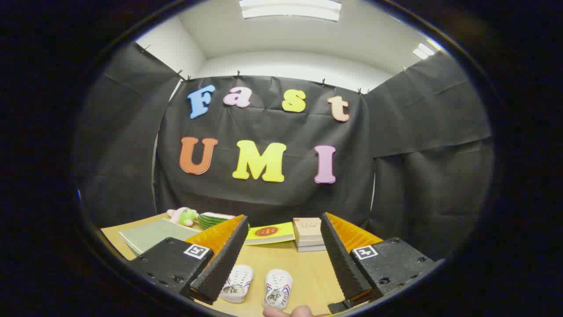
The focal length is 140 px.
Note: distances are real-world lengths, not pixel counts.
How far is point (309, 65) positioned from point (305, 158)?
45.28 inches

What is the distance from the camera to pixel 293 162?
0.97 metres

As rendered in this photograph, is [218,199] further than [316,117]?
No

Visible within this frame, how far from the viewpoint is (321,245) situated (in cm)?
53.5

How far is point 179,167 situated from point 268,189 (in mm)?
706

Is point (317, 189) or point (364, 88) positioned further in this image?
point (364, 88)

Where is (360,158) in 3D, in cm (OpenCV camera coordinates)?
(59.3, -1.7, 100.6)

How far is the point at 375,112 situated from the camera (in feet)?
3.16

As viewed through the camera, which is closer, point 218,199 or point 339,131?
point 218,199

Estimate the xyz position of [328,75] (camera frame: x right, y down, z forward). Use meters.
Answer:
(0.434, -0.979, 1.142)

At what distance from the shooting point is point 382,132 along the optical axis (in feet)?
2.95

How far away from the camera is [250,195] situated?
89.6 cm

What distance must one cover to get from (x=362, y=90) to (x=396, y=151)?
0.85 metres

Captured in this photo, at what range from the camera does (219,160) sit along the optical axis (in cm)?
90.6

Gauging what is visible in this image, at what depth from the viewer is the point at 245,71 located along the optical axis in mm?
1083

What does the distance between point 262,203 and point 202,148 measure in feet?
2.02

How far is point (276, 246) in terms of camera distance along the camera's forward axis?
0.58 metres
